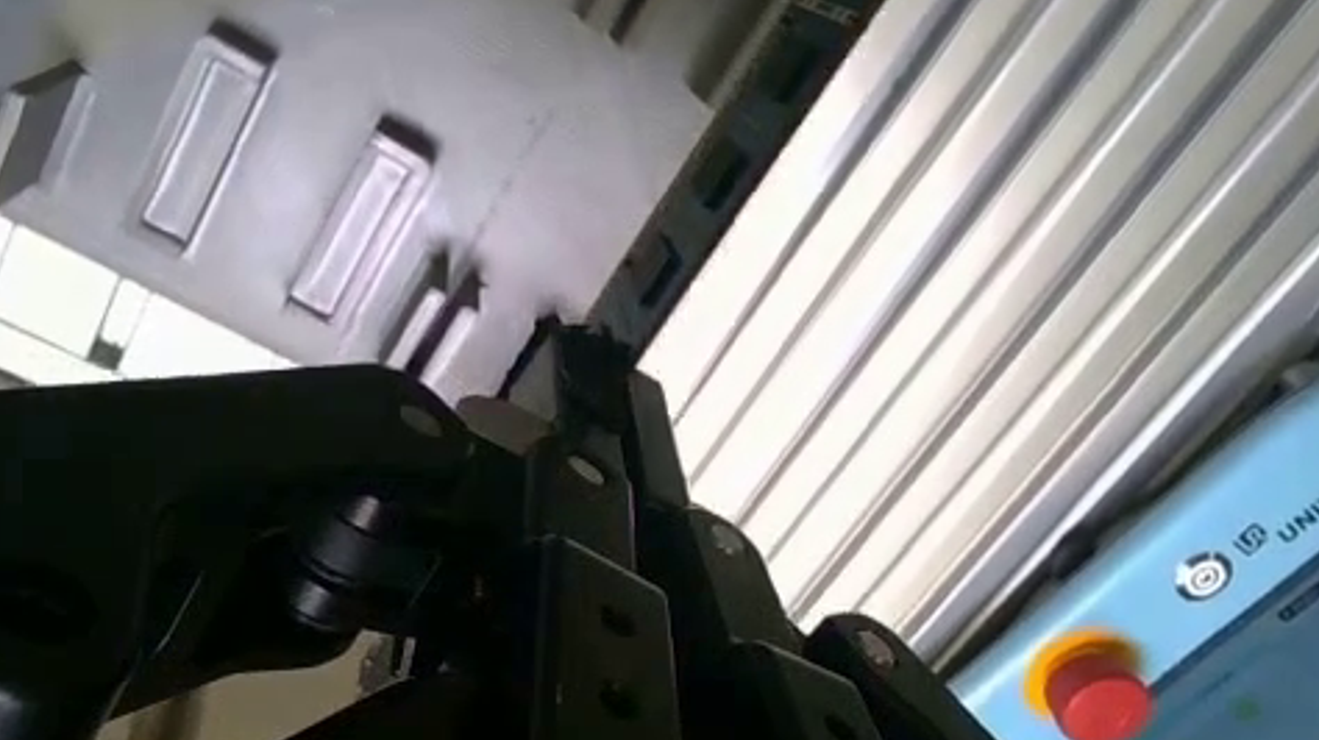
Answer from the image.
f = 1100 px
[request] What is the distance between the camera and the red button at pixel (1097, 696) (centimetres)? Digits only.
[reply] 33.7
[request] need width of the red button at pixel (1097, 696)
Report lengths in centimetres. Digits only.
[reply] 2.7
